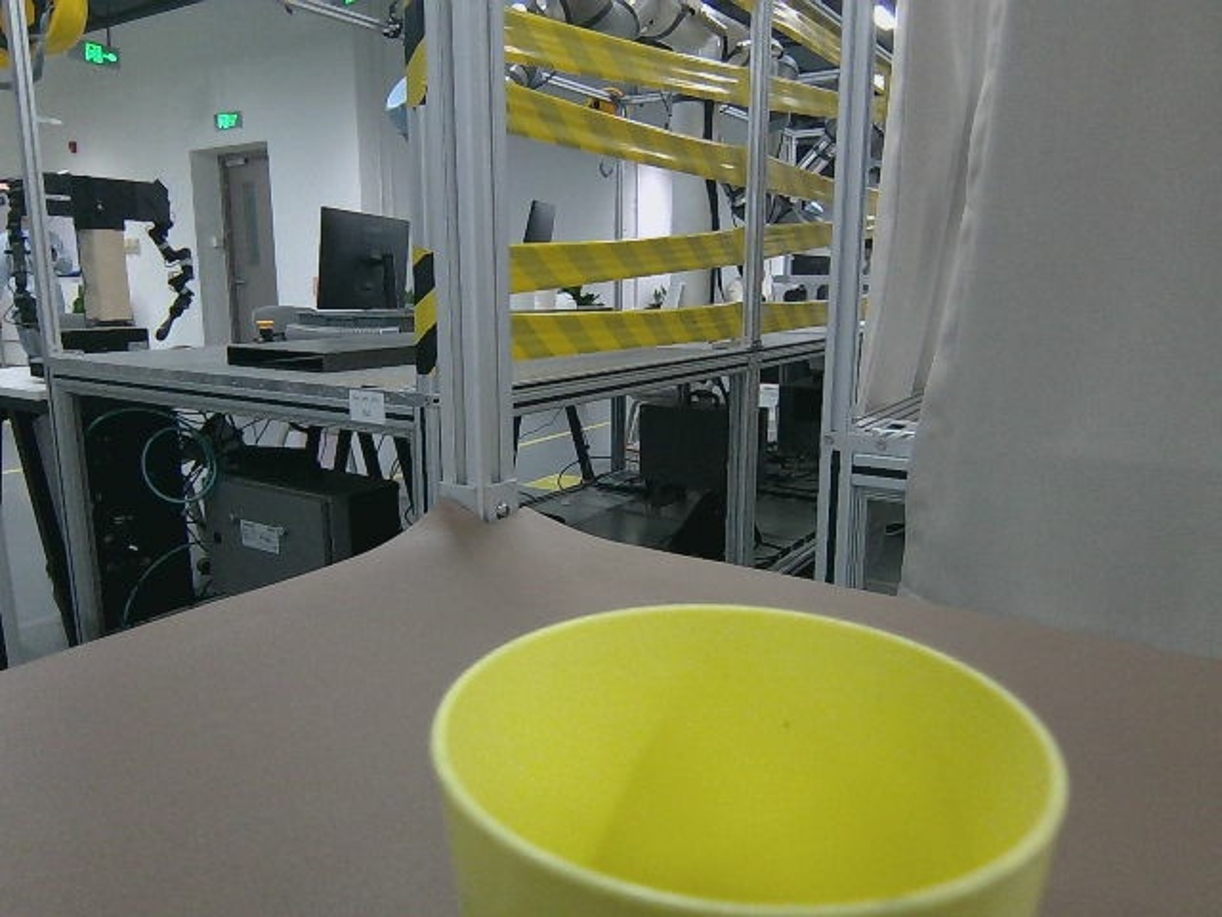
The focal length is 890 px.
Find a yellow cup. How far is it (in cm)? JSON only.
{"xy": [680, 759], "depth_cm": 15.1}
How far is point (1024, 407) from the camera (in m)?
0.884
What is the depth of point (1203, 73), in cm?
77.5
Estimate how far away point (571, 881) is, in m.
0.085
